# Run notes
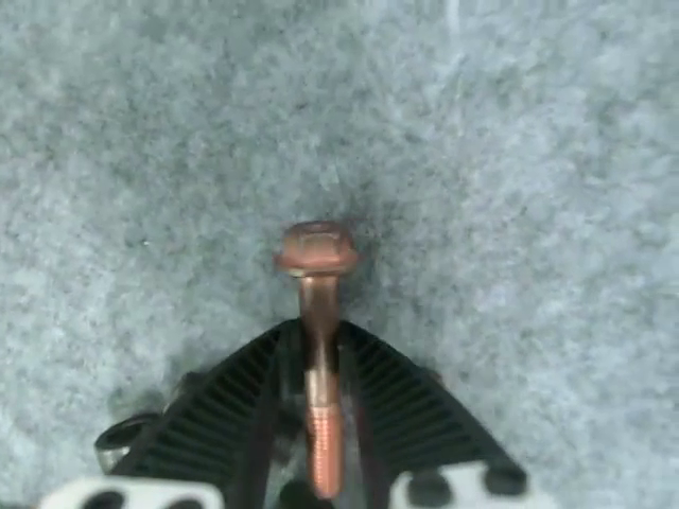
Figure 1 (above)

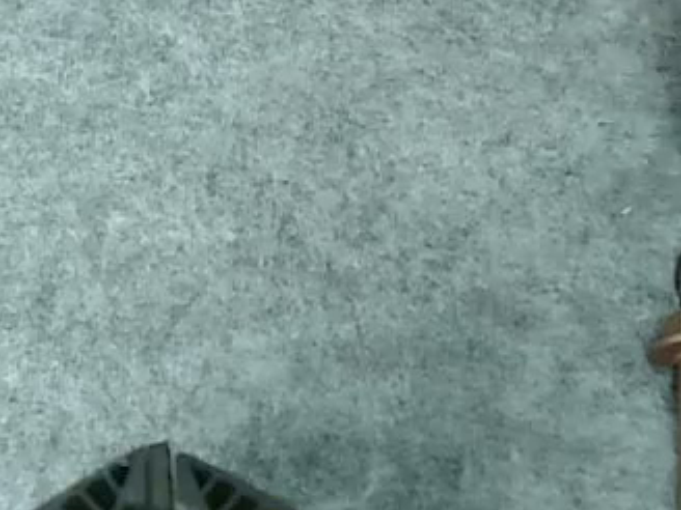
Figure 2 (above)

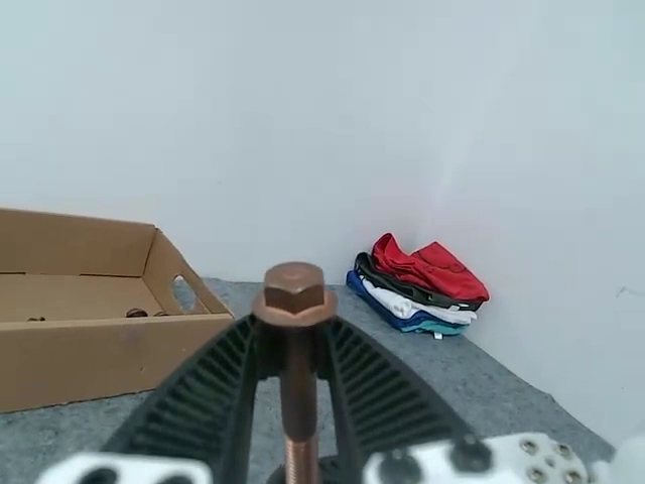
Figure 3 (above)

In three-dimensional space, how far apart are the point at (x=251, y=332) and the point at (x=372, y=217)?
63.6 cm.

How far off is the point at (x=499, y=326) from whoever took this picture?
71.6 cm.

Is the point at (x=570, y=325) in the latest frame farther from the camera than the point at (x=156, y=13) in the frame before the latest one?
Yep.

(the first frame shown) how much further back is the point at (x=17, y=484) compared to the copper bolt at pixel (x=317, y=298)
3.7 cm.

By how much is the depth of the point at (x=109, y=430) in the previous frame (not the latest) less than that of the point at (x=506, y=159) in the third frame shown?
54.4 cm.

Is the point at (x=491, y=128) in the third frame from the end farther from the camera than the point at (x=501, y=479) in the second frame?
Nope.

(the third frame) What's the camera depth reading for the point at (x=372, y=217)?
74.0 cm.

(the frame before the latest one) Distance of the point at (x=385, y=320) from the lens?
20.2 cm.

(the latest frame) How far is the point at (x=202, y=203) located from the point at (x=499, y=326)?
48.9 cm.

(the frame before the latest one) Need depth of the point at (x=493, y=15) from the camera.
25.4 cm.

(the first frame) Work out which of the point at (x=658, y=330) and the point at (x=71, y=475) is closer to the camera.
The point at (x=658, y=330).

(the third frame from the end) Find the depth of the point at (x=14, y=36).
12.1 cm.

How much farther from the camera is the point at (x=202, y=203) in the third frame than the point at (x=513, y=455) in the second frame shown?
36.2 cm.

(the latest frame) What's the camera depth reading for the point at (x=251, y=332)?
11.5 cm.

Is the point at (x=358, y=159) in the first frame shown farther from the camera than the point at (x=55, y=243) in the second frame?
Nope.

